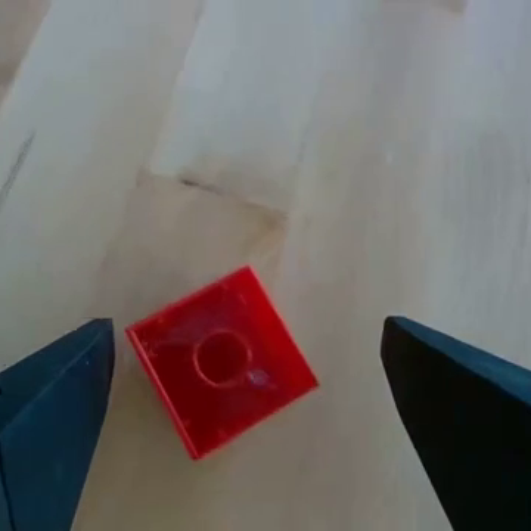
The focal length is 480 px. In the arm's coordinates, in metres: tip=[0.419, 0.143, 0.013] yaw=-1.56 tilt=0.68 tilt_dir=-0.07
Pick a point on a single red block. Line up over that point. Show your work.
Single red block: at (221, 363)
Spot straight below the gripper: (262, 344)
Offset right in the image ≈ -0.009 m
Offset up in the image ≈ -0.005 m
Image right, in the arm's axes = (cos(yaw), sin(yaw)) = (cos(-1.56), sin(-1.56)) = (0.011, -1.000)
Image up, in the arm's axes = (-sin(yaw), cos(yaw)) = (1.000, 0.011)
Move = offset right × image right + offset up × image up = -0.009 × (0.011, -1.000) + (-0.005) × (1.000, 0.011) = (-0.005, 0.009) m
Target = tip + move = (0.419, 0.143) + (-0.005, 0.009) = (0.414, 0.152) m
Length of the move = √((-0.005)² + 0.009²) = 0.010 m
Lined up to begin with (within 0.02 m)? 0.010 < 0.02, so yes
